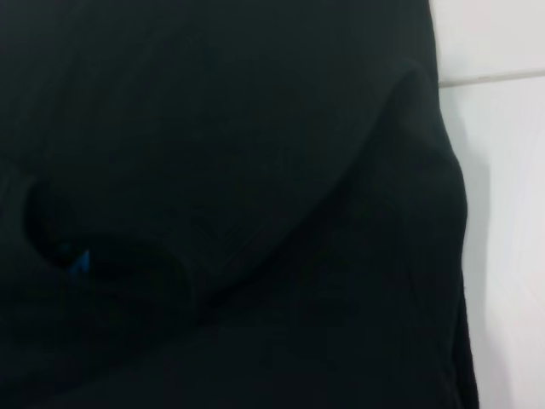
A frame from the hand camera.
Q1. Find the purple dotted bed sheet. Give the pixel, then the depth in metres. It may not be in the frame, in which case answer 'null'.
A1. null

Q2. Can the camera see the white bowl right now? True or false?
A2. false

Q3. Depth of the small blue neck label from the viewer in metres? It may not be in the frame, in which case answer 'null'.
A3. 0.295

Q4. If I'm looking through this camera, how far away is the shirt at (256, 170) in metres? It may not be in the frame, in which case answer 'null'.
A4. 0.292

